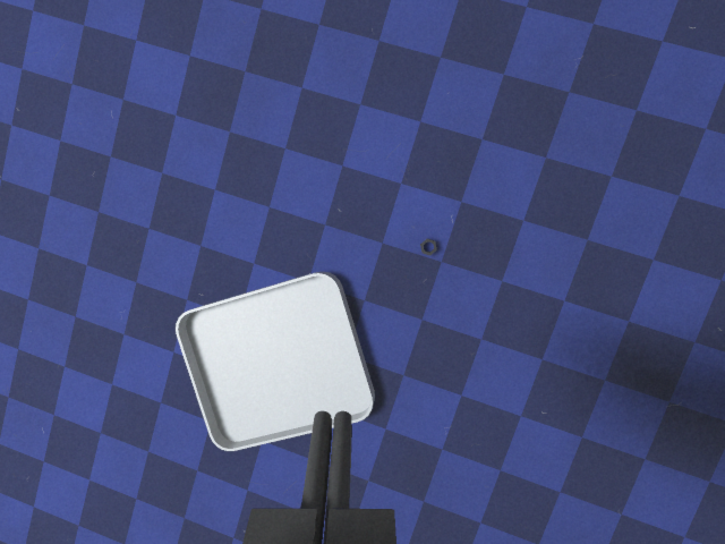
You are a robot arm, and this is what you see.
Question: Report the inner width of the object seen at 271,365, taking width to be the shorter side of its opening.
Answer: 9.8 cm

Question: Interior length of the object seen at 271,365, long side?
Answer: 11.5 cm

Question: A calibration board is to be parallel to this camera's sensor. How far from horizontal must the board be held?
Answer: 10°

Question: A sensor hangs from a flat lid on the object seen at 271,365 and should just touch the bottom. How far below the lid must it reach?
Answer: 1.1 cm

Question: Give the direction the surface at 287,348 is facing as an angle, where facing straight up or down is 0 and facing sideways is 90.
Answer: 0°

